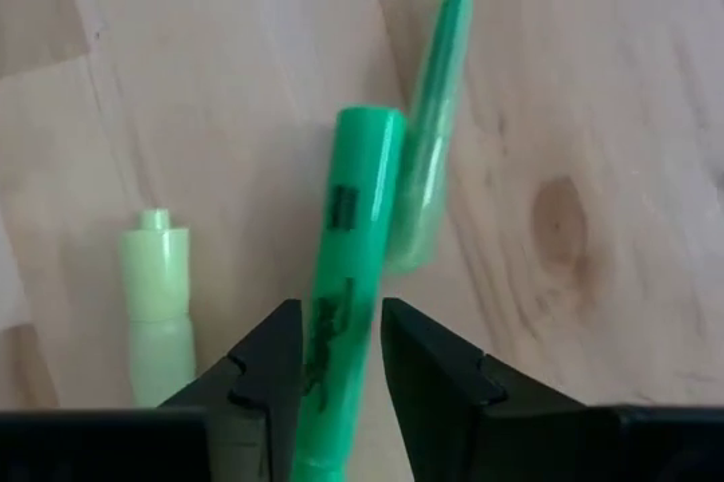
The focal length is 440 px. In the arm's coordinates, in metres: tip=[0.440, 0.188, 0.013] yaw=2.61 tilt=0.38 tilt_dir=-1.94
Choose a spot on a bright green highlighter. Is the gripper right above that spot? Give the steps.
Bright green highlighter: at (350, 228)
Spot straight below the gripper: (347, 314)
Offset right in the image ≈ 0.000 m
Offset up in the image ≈ 0.022 m
Image right, in the arm's axes = (cos(yaw), sin(yaw)) = (cos(2.61), sin(2.61)) = (-0.862, 0.507)
Image up, in the arm's axes = (-sin(yaw), cos(yaw)) = (-0.507, -0.862)
Move = offset right × image right + offset up × image up = 0.000 × (-0.862, 0.507) + 0.022 × (-0.507, -0.862) = (-0.011, -0.019) m
Target = tip + move = (0.440, 0.188) + (-0.011, -0.019) = (0.429, 0.169) m
Distance to move = √((-0.011)² + (-0.019)²) = 0.022 m
Lined up (within 0.02 m)? 0.022 ≥ 0.02, so no
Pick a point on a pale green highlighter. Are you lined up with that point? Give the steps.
Pale green highlighter: at (156, 301)
Spot straight below the gripper: (347, 314)
Offset right in the image ≈ -0.047 m
Offset up in the image ≈ 0.004 m
Image right, in the arm's axes = (cos(yaw), sin(yaw)) = (cos(2.61), sin(2.61)) = (-0.862, 0.507)
Image up, in the arm's axes = (-sin(yaw), cos(yaw)) = (-0.507, -0.862)
Move = offset right × image right + offset up × image up = -0.047 × (-0.862, 0.507) + 0.004 × (-0.507, -0.862) = (0.038, -0.027) m
Target = tip + move = (0.440, 0.188) + (0.038, -0.027) = (0.478, 0.161) m
Distance to move = √(0.038² + (-0.027)²) = 0.047 m
Lined up (within 0.02 m)? 0.047 ≥ 0.02, so no
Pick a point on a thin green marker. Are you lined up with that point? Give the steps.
Thin green marker: at (431, 122)
Spot straight below the gripper: (347, 314)
Offset right in the image ≈ 0.023 m
Offset up in the image ≈ 0.050 m
Image right, in the arm's axes = (cos(yaw), sin(yaw)) = (cos(2.61), sin(2.61)) = (-0.862, 0.507)
Image up, in the arm's axes = (-sin(yaw), cos(yaw)) = (-0.507, -0.862)
Move = offset right × image right + offset up × image up = 0.023 × (-0.862, 0.507) + 0.050 × (-0.507, -0.862) = (-0.045, -0.031) m
Target = tip + move = (0.440, 0.188) + (-0.045, -0.031) = (0.395, 0.157) m
Distance to move = √((-0.045)² + (-0.031)²) = 0.055 m
Lined up (within 0.02 m)? 0.055 ≥ 0.02, so no
